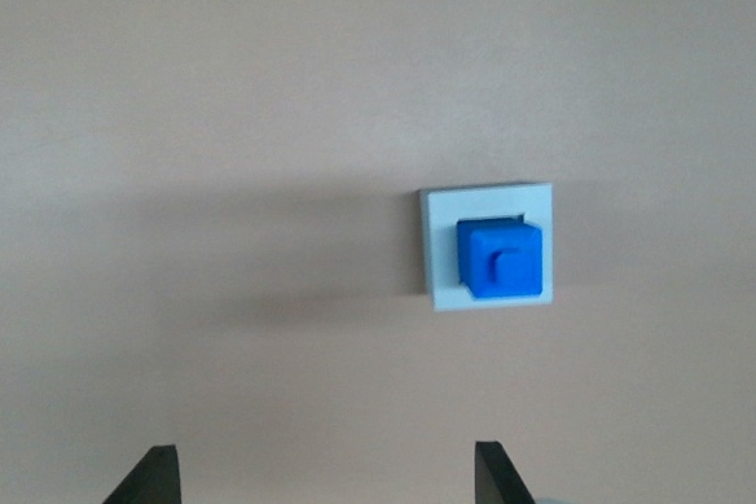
The blue block seen at (500, 250), left of the hand or right of it? Return JSON.
Answer:
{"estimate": "right"}
How far in front of the tool tip does the blue block seen at (500, 250) sit along the tool axis, ignoring sideways offset in cm? Roughly is fine. Return JSON.
Answer:
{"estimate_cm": 18}
Which way, up or down in the wrist camera picture, should the jaws move so they point straight at the blue block seen at (500, 250)? Return JSON.
Answer:
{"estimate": "up"}
